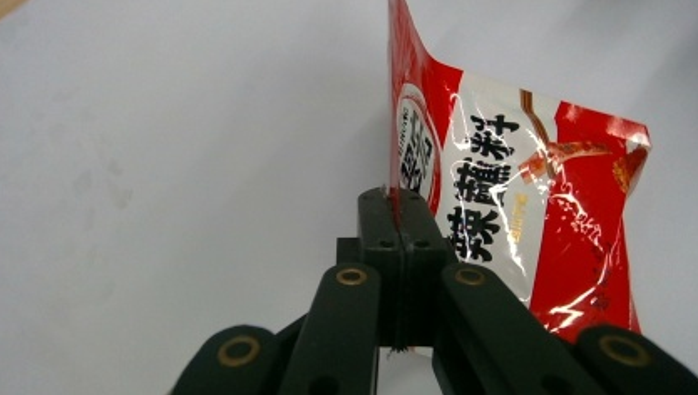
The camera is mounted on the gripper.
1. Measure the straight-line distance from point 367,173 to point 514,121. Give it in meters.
0.086 m
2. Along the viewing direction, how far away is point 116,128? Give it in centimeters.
23.3 cm
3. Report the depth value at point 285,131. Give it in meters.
0.228 m
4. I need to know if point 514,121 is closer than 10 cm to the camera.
No
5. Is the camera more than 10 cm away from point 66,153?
Yes
